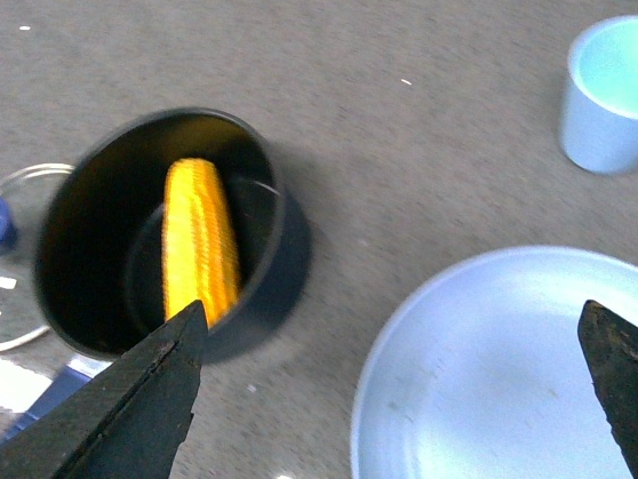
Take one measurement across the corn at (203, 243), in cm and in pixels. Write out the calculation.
True size ≈ 4.9 cm
Edge pixels: (162, 243), (234, 243)
Apparent size = 234 - 162 = 72 px
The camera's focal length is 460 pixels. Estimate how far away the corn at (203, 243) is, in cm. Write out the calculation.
Distance = focal length × true size / apparent size = 460 × 4.9 / 72 = 31.3 cm
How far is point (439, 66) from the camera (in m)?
0.390
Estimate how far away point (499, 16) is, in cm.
39.9
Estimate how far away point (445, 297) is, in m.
0.287
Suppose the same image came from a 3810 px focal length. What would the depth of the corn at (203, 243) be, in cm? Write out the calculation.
Distance = focal length × true size / apparent size = 3810 × 4.9 / 72 = 259.3 cm
